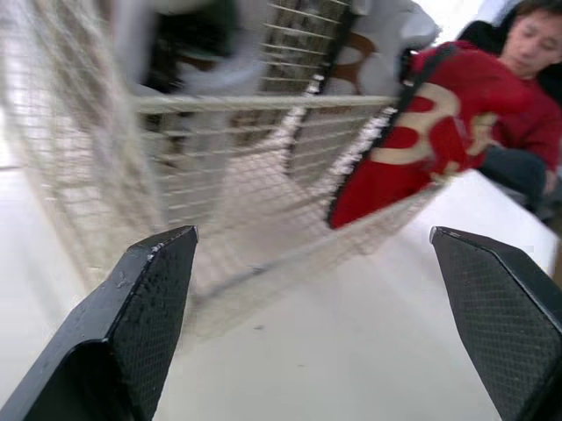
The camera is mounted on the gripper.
From where the picture was taken, the grey shoes at pixel x=176, y=52 are about 127 millimetres away.
Comparing the surface at x=244, y=232 with the surface at x=462, y=54, the nearer to the camera is the surface at x=462, y=54.
Seen from the camera, the surface at x=33, y=290 lies at a depth of 190 millimetres.
Taking the surface at x=113, y=304 as the reference, the surface at x=203, y=77 is farther away by 75 millimetres.
The small red shoe at pixel x=414, y=149 sits 238 millimetres from the camera.
By my estimate, the surface at x=482, y=134 is 231 millimetres from the camera.
The surface at x=426, y=54 appears at a camera distance of 233 millimetres.
The small red shoe at pixel x=414, y=149 lies at a distance from the grey shoes at pixel x=176, y=52 of about 172 millimetres.
